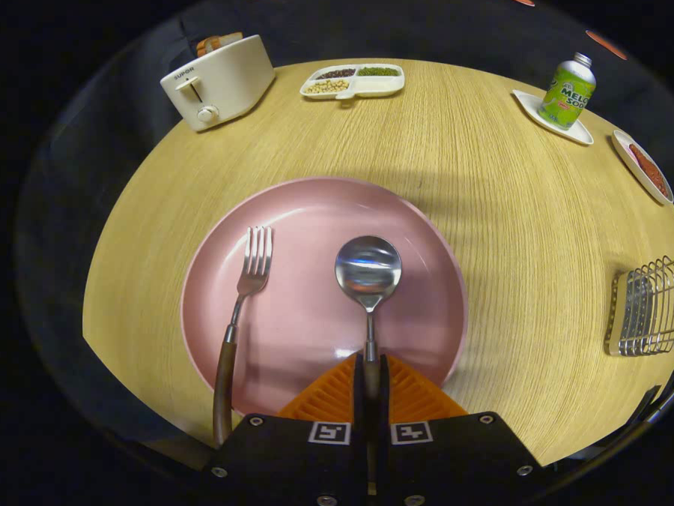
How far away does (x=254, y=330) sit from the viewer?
175mm

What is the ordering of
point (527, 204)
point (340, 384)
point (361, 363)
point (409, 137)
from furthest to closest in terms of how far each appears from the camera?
point (409, 137), point (527, 204), point (361, 363), point (340, 384)

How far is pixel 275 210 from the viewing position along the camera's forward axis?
7.96 inches

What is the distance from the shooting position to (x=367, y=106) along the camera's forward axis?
0.281 metres

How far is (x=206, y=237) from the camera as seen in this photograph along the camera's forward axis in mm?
181

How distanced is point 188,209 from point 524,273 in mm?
357

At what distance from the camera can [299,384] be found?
0.152 m

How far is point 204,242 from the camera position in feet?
0.590

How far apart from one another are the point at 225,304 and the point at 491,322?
0.697 feet

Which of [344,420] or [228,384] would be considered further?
[228,384]

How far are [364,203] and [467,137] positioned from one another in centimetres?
17.6

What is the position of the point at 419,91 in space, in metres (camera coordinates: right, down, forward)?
(0.116, -0.292, 0.288)

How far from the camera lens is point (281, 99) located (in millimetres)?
331

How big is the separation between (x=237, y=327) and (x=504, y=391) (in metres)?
0.212

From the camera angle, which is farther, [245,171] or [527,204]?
[245,171]

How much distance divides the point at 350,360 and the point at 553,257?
20.2 centimetres

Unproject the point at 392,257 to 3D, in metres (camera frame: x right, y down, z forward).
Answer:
(0.038, 0.003, 0.164)

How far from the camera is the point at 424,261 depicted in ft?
0.545

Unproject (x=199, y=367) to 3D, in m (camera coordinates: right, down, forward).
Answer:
(-0.107, 0.095, 0.143)

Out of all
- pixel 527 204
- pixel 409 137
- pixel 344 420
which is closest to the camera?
pixel 344 420

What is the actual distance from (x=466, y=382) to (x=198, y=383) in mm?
229

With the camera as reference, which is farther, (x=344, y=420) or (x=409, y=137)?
(x=409, y=137)

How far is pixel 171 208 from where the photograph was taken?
0.856 feet
